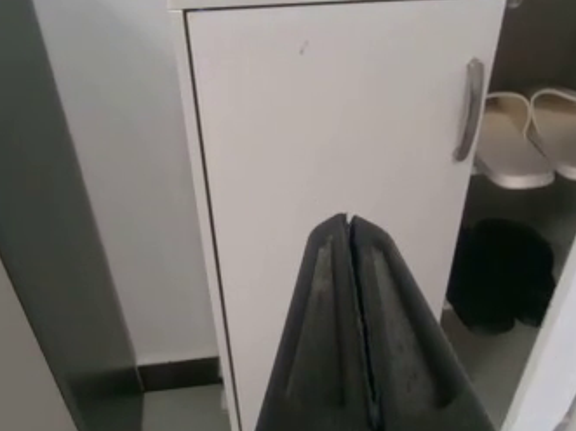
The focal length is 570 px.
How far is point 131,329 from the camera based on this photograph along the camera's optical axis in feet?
2.735

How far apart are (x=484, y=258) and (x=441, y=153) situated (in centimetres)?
26.1

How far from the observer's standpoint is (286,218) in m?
0.463

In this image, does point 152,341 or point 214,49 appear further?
point 152,341

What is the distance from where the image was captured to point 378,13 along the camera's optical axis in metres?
0.379

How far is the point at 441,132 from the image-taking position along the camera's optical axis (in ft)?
1.433

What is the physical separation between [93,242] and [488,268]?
476 mm

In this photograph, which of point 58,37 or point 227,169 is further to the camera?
point 58,37

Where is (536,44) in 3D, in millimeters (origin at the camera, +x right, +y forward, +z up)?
(284, 650, 195)

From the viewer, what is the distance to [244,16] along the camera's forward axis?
1.215 ft

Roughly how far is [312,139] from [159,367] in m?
0.580

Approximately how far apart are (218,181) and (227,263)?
8.1 centimetres

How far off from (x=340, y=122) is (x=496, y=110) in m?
0.230

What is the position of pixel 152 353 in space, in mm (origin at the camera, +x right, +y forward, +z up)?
(-207, 864, -213)

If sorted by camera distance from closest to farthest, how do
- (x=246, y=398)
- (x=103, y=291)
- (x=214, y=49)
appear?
(x=214, y=49) → (x=246, y=398) → (x=103, y=291)

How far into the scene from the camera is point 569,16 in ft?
2.084

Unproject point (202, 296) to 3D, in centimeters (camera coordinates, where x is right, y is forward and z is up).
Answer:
(-12.0, 81.1, -11.6)

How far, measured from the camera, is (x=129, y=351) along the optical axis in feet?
2.729

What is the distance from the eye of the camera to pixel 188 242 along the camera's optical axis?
757 millimetres

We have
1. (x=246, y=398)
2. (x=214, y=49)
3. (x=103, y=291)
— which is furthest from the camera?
(x=103, y=291)

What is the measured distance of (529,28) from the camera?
25.18 inches

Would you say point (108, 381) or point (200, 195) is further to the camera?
point (108, 381)

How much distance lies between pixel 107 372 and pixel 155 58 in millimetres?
381
